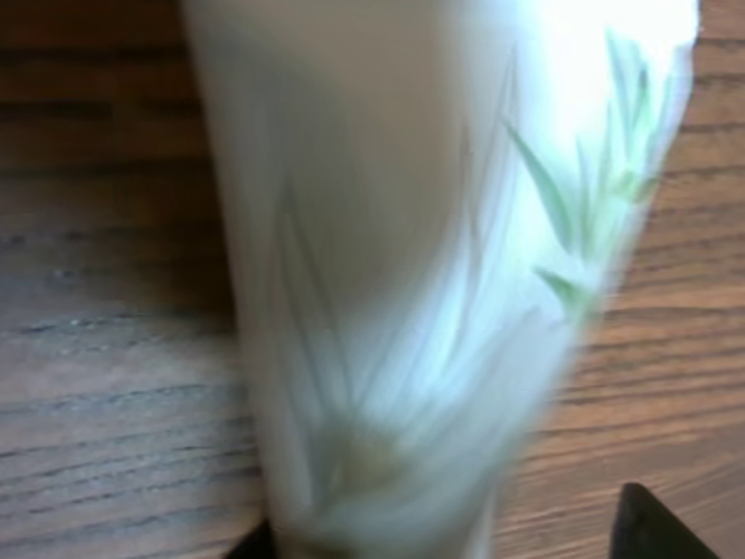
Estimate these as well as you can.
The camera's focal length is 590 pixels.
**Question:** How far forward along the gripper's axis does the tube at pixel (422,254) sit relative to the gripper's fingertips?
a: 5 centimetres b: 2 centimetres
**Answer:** b

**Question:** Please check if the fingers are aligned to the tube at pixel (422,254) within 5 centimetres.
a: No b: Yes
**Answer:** b

